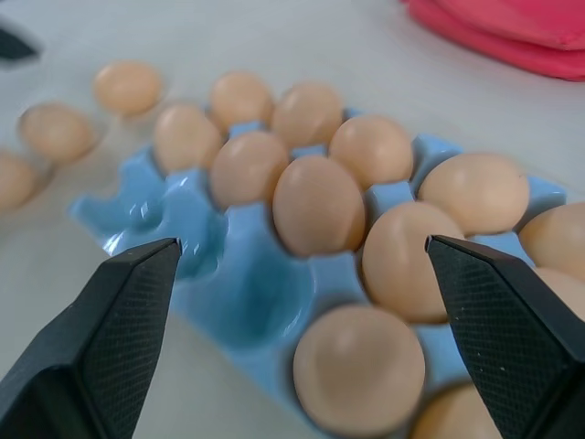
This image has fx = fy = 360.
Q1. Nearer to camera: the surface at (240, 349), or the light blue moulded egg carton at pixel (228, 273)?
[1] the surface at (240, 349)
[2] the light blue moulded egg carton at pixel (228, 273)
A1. 1

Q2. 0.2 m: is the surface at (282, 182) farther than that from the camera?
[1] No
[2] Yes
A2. 1

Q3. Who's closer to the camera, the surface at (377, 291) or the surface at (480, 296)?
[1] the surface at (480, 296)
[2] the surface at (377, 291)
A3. 1

